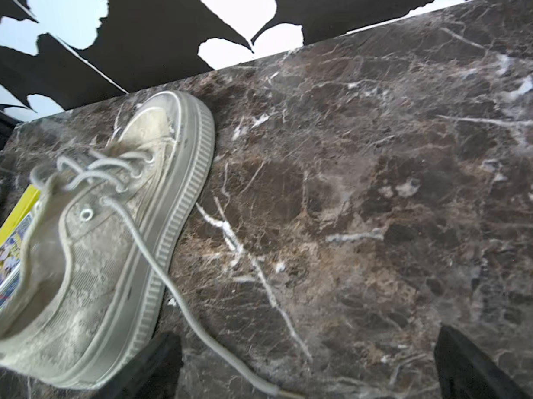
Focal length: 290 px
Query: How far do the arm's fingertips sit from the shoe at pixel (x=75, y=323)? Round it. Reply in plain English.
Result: approx 18 centimeters
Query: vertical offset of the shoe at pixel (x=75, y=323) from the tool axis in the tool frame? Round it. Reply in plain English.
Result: It's 8 centimeters down in the gripper's frame.
